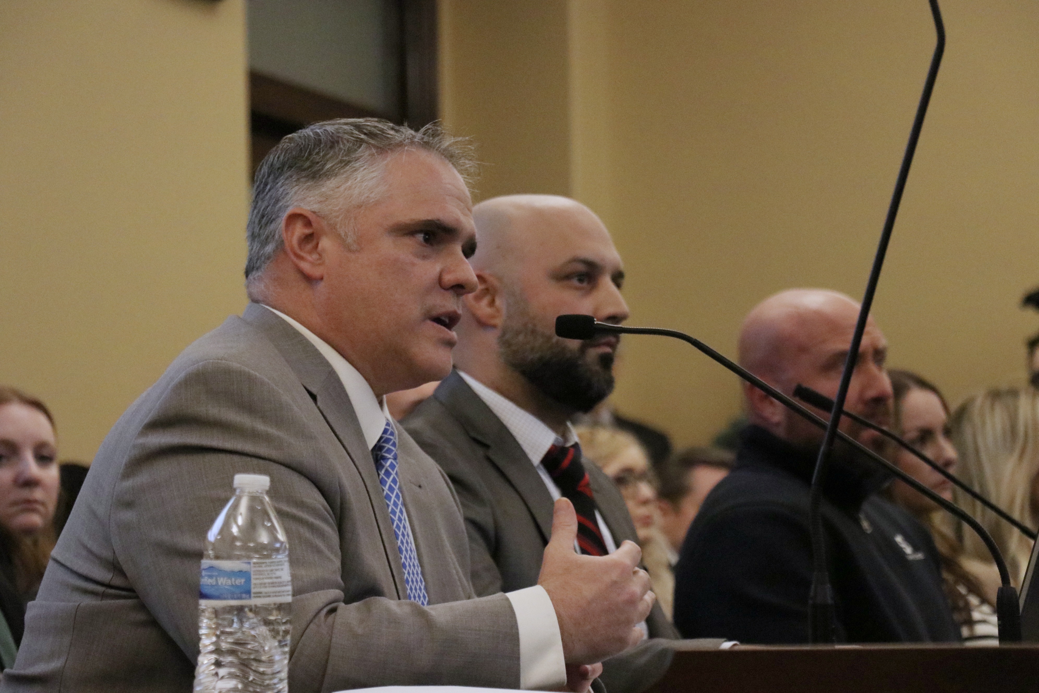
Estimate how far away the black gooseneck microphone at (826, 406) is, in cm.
390.2
